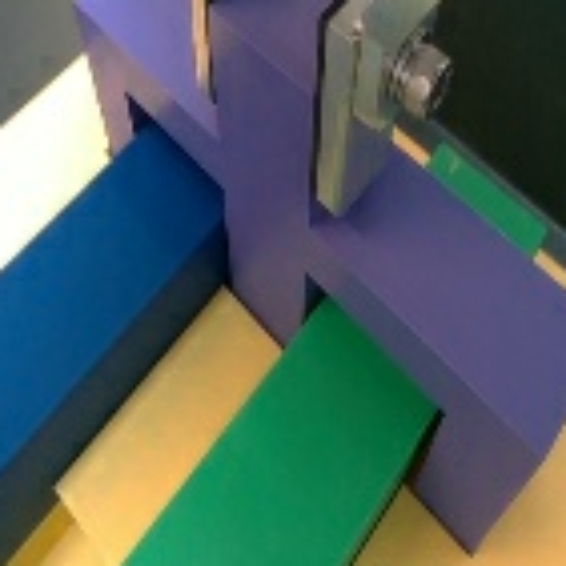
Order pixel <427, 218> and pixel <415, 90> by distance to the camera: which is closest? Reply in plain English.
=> It looks like pixel <415, 90> is nearer.
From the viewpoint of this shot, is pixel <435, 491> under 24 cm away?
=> Yes
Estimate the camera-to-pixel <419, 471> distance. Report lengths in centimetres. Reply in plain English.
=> Roughly 17.3 cm from the viewpoint.
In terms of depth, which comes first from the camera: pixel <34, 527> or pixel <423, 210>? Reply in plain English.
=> The closer one is pixel <423, 210>.
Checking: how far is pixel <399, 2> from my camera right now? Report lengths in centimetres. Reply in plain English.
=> I'd say 11.0 cm.
